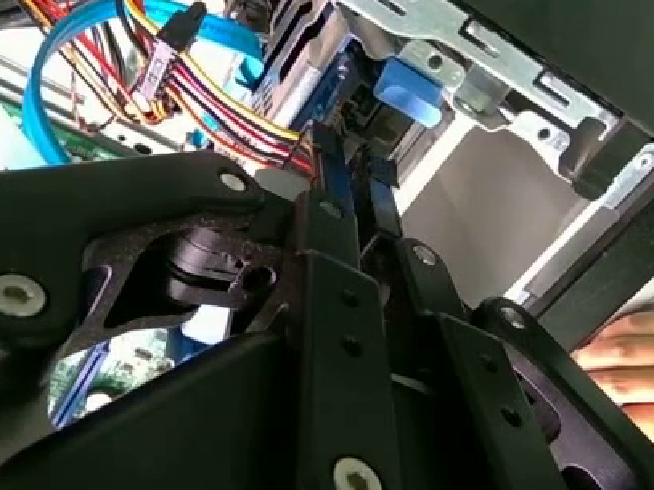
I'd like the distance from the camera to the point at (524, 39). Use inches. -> Approximately 5.3 in.
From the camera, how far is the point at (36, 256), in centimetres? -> It's roughly 7.5 cm from the lens.
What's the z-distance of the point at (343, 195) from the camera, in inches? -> The depth is 5.1 in.
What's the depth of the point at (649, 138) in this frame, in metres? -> About 0.155 m from the camera.
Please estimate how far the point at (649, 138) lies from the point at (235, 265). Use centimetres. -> I get 10.8 cm.
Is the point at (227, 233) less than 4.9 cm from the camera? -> No.
